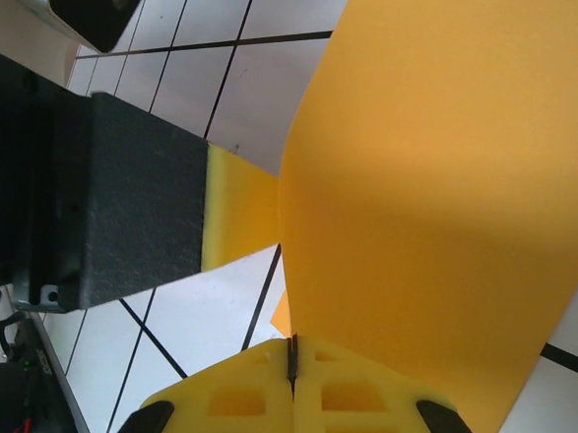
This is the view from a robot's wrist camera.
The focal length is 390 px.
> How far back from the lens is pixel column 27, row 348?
40 cm
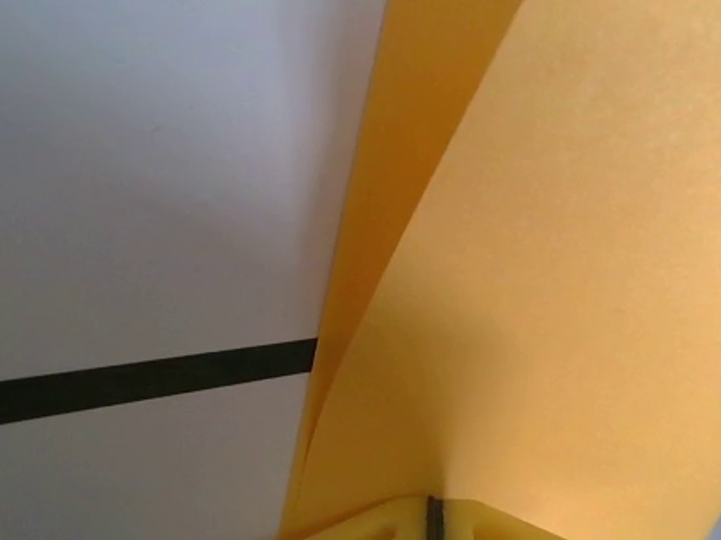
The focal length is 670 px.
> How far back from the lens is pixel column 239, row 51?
7 cm
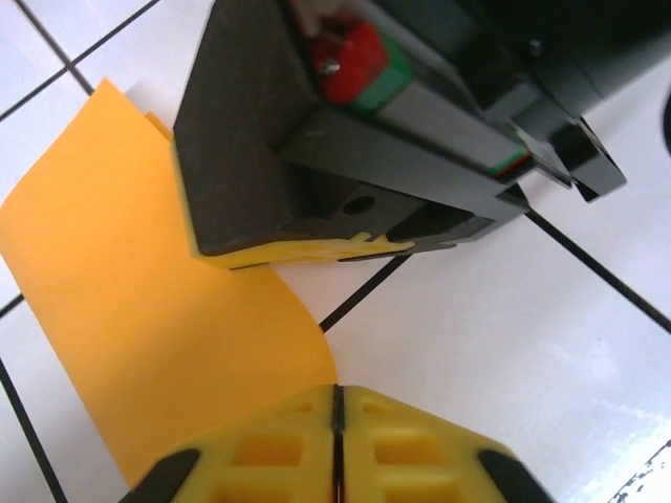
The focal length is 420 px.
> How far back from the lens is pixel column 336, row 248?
10 cm
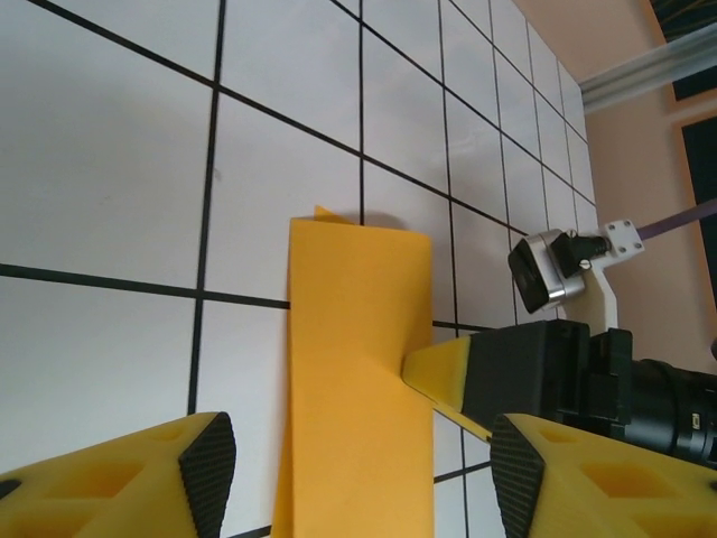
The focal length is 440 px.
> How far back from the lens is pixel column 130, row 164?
17 cm
